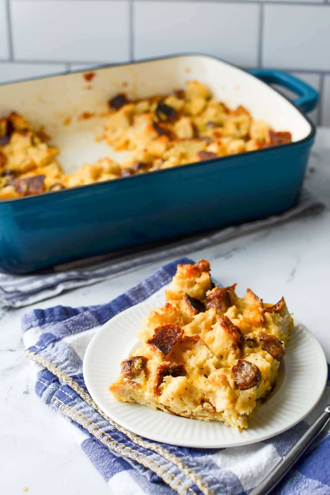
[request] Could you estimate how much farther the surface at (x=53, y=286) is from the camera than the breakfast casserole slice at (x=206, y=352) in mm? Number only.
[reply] 115
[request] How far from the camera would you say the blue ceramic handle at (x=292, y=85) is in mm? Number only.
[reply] 772
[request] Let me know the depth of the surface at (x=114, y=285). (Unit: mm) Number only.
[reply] 652
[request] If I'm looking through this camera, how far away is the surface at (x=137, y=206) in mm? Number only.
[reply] 659
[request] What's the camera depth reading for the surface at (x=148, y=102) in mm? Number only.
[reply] 819
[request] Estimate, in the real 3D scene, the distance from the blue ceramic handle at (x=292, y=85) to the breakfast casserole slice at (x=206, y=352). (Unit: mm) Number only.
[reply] 324
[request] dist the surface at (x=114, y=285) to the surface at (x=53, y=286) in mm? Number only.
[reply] 45
